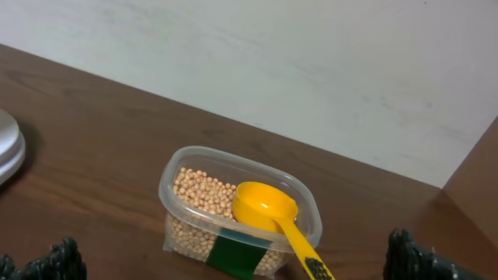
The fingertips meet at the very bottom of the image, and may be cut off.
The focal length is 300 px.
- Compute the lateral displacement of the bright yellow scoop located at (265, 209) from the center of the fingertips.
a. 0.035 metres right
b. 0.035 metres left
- a
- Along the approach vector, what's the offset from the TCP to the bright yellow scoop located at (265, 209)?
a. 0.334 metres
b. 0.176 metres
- b
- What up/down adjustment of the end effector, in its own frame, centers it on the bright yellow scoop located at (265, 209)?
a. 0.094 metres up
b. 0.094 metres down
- b
